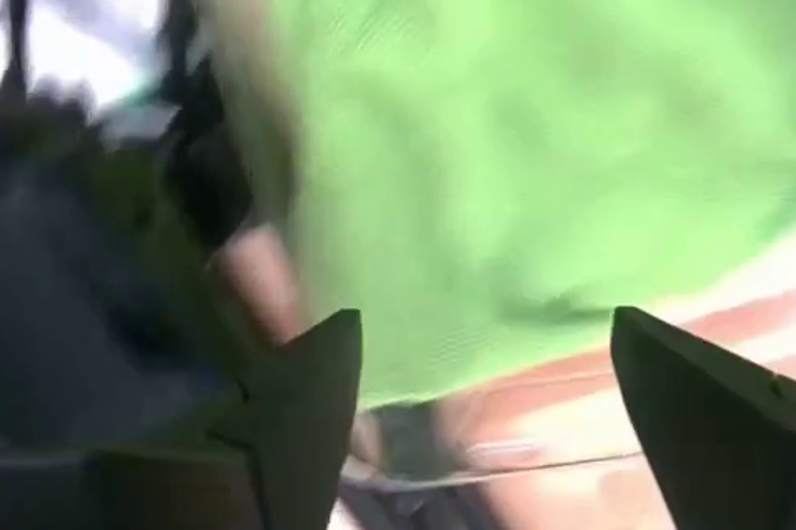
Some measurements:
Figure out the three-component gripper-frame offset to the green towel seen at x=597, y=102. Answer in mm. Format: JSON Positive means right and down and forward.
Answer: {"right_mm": 54, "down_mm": -34, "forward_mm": 131}
